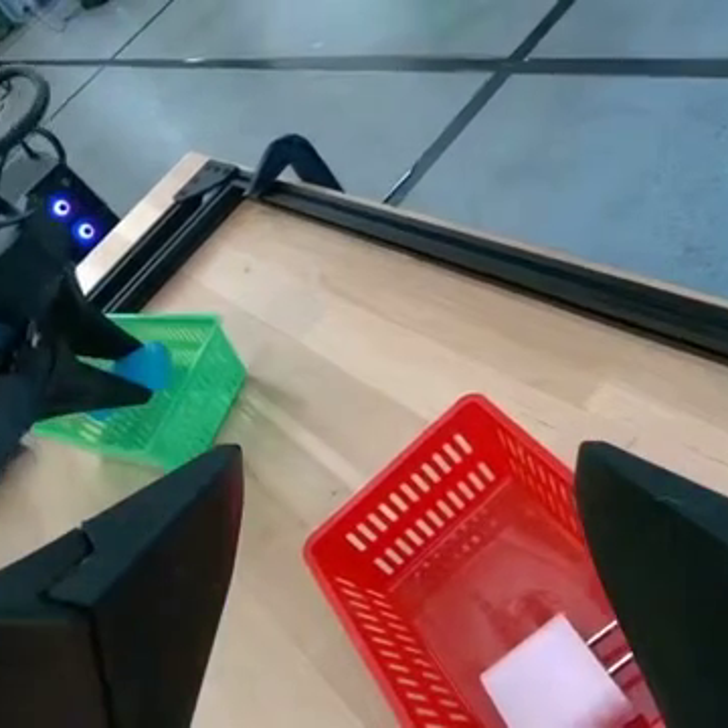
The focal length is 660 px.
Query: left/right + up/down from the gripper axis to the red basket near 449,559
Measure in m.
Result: It's 0.036 meters right and 0.153 meters down.
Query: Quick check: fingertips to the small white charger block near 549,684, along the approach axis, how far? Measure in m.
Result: About 0.096 meters.
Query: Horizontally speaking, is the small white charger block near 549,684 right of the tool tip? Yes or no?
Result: Yes
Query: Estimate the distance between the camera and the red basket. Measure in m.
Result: The depth is 0.329 meters.
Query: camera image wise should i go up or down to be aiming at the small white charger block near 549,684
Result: Needs to go down.
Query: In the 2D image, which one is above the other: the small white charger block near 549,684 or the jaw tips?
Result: In the 2D image, the jaw tips are above the small white charger block near 549,684.
